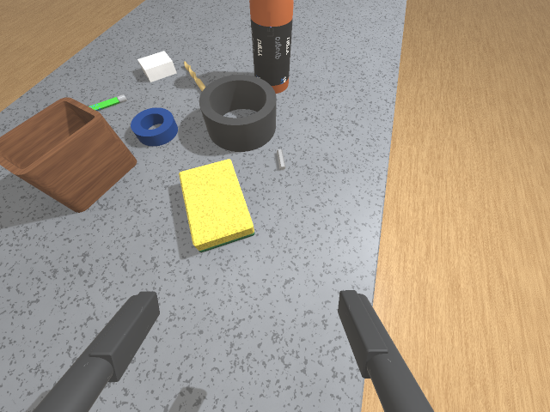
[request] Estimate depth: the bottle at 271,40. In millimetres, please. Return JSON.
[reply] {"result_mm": 318}
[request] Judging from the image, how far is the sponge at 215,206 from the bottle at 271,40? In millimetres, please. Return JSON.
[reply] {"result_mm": 241}
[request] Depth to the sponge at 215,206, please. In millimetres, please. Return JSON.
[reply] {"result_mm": 258}
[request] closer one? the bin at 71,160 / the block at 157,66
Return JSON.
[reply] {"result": "bin"}
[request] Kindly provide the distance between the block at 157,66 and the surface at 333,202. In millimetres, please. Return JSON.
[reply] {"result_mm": 364}
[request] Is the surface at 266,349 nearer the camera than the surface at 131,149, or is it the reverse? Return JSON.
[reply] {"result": "surface at 266,349"}
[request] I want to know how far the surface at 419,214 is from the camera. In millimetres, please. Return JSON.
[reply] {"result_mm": 1257}
